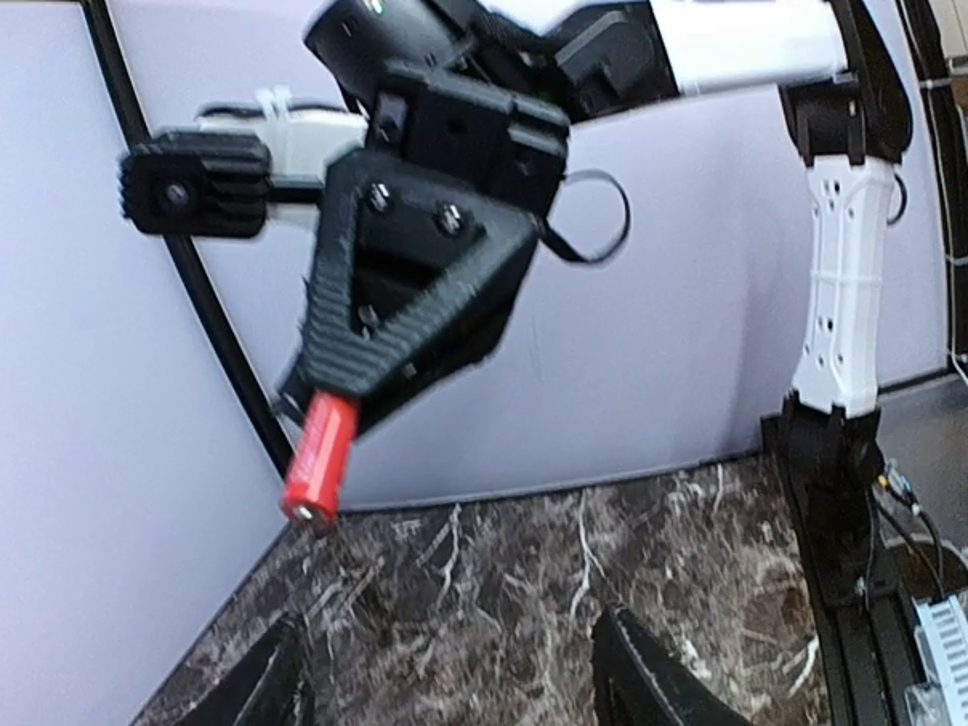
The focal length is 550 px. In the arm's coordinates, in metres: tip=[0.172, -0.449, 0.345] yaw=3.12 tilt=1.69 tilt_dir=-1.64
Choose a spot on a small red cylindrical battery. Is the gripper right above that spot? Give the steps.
Small red cylindrical battery: pixel (314, 481)
Going straight down, the gripper lands: below the picture
Error right in the picture ≈ -0.015 m
Error up in the picture ≈ 0.013 m
Picture right, in the arm's axes = (cos(yaw), sin(yaw)) = (cos(3.12), sin(3.12)) = (-1.000, 0.022)
Picture up, in the arm's axes = (-sin(yaw), cos(yaw)) = (-0.022, -1.000)
Move = error right × picture right + error up × picture up = -0.015 × (-1.000, 0.022) + 0.013 × (-0.022, -1.000) = (0.015, -0.013) m
New position = tip + move = (0.172, -0.449) + (0.015, -0.013) = (0.187, -0.462) m
Length of the move = √(0.015² + (-0.013)²) = 0.01985 m
Lined up (within 0.02 m)? 0.01985 < 0.02, so yes
